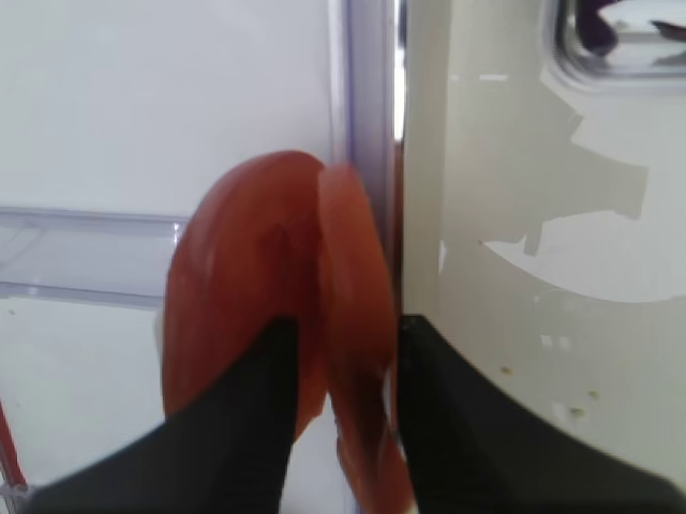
Report the horizontal and vertical correction that brings the gripper in line with the tomato slice located at (356, 278). No need to be exact. Don't use digits. Answer: one millimetre right / twenty-five millimetres up
